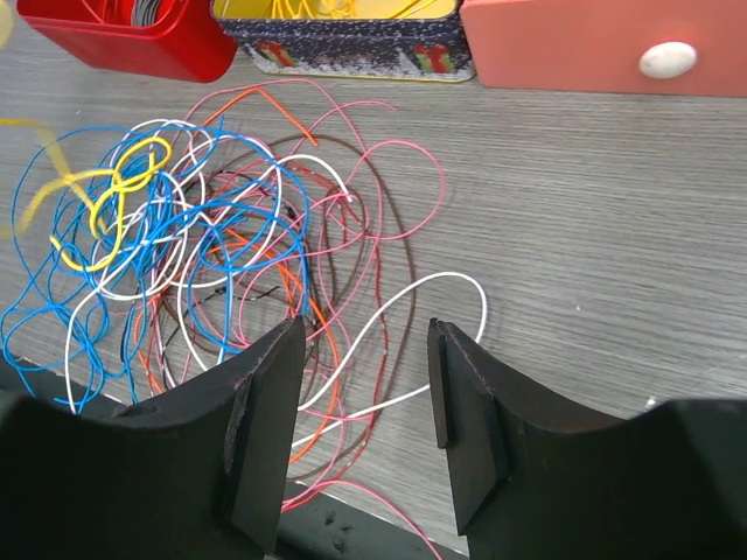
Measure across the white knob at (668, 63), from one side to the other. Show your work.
Physical size ≈ 1.6 cm
Edge pixels: (668, 42), (668, 78)
Size in pixels = 78 - 42 = 36 px
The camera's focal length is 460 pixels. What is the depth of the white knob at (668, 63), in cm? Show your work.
Distance from the camera = focal length * physical size / size in pixels = 460 * 1.6 / 36 = 20.4 cm
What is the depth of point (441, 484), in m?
0.235
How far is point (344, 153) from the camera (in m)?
0.296
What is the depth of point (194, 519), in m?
0.067
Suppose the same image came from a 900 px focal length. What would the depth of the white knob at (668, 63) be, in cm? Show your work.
Distance from the camera = focal length * physical size / size in pixels = 900 * 1.6 / 36 = 40.0 cm
